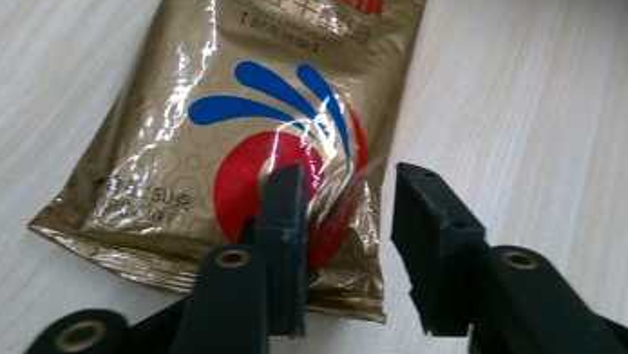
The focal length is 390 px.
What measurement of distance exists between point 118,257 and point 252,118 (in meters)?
0.051

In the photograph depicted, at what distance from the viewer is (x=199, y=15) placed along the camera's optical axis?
0.379ft

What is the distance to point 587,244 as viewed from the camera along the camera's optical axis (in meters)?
0.145

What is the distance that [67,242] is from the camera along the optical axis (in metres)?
0.102

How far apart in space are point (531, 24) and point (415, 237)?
144 mm

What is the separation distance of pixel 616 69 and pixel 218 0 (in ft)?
0.581

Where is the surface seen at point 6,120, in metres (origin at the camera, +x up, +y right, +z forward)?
(0.018, -0.095, 0.121)

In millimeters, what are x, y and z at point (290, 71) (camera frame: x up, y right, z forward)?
(32, -7, 118)

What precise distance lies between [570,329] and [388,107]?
0.090m

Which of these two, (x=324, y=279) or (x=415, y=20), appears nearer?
(x=324, y=279)

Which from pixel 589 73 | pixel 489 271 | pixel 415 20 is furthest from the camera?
pixel 589 73

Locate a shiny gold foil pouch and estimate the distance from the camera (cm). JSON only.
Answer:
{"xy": [279, 102], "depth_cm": 11.4}

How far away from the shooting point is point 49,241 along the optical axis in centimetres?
10.4

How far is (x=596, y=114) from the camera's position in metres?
0.166

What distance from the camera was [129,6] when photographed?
0.462 feet

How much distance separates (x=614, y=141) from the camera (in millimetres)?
163

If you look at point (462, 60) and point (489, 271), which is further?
point (462, 60)

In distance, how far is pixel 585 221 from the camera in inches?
5.83
